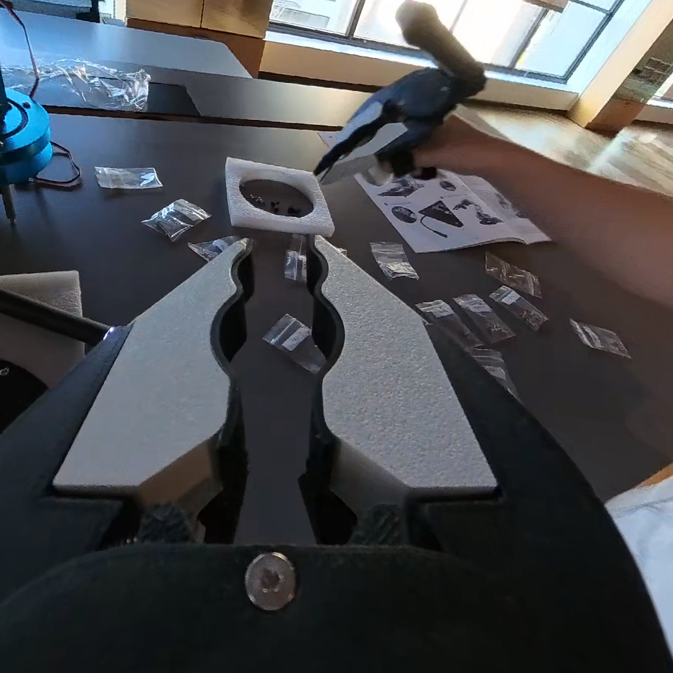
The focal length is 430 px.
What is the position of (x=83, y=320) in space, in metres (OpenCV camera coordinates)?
(-0.179, -0.012, 0.282)

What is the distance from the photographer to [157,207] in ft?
1.34

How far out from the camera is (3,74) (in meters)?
0.45

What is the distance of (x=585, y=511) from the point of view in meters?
0.07

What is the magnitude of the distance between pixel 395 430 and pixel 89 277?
1.105ft

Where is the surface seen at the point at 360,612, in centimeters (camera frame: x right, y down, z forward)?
(0.2, 3.0, 5.3)

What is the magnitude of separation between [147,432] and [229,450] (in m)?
0.01

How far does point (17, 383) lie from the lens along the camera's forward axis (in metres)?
0.25

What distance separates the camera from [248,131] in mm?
576

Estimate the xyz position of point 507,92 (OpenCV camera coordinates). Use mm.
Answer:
(1930, -2851, 4932)

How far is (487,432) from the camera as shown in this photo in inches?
3.07

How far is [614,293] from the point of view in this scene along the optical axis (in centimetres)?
63.3

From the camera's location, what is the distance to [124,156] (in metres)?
0.44

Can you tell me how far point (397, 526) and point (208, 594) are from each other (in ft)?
0.09

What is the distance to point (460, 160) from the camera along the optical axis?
1.538ft

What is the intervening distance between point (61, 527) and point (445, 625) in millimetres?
50
